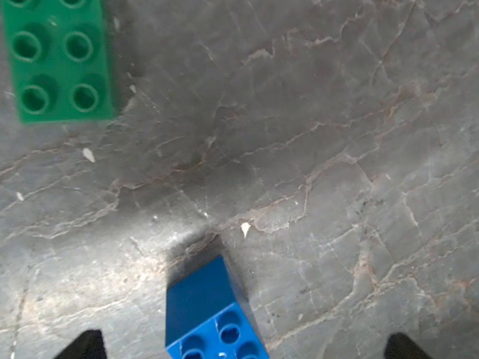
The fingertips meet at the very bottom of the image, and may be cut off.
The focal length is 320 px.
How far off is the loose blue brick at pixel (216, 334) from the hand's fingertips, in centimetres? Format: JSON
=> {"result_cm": 3.5}
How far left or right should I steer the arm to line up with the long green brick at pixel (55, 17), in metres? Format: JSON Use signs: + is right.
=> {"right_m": -0.068}
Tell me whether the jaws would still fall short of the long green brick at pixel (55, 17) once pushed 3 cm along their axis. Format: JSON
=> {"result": true}
